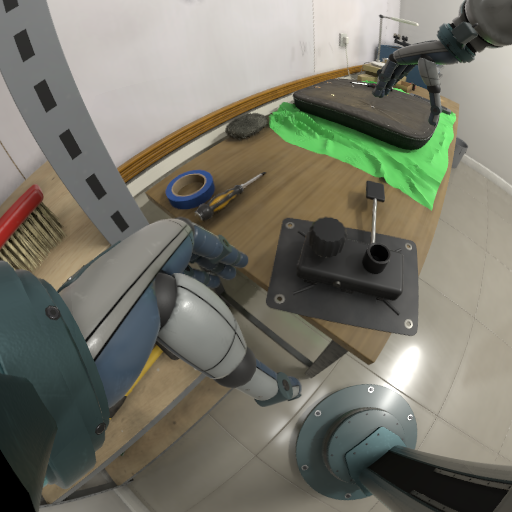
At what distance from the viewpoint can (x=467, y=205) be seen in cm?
138.2

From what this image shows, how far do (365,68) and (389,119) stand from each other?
2.749 feet

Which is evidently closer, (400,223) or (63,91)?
(63,91)

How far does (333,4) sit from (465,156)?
6.899 ft

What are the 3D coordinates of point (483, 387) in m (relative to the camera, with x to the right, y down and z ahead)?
(1.195, 0.691, 0.691)

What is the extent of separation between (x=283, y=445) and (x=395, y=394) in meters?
0.520

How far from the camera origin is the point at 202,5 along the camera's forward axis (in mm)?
387

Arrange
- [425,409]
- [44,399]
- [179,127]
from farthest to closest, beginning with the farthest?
[425,409]
[179,127]
[44,399]

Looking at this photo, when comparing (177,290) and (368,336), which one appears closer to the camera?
(177,290)

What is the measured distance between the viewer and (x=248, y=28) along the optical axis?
0.535 m

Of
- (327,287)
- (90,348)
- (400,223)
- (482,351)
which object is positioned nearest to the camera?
(90,348)

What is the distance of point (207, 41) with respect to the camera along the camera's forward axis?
19.18 inches

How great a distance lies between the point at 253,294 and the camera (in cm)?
117.7

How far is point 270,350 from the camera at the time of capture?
1.009 metres

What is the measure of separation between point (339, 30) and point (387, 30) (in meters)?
0.988

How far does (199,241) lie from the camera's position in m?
0.138

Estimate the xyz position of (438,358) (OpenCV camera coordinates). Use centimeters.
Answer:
(90.2, 50.7, 85.2)

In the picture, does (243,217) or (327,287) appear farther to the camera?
(243,217)

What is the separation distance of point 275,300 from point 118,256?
300mm

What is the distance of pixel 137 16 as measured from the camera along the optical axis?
0.308m

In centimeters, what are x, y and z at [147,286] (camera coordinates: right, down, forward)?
(-3.5, 1.0, 7.1)

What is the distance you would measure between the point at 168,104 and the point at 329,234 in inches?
22.94

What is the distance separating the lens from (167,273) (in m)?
0.089
